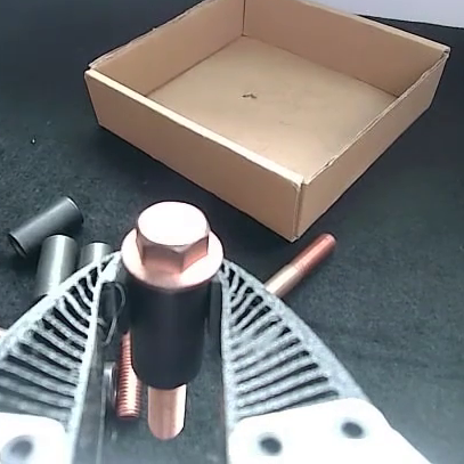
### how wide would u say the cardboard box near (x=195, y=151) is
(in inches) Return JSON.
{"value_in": 6.6}

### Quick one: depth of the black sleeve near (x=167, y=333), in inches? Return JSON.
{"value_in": 4.8}

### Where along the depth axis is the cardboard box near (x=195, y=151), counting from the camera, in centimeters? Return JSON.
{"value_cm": 26.9}

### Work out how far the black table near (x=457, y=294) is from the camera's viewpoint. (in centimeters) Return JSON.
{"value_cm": 23.4}

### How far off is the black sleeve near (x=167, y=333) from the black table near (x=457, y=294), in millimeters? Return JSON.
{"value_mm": 169}

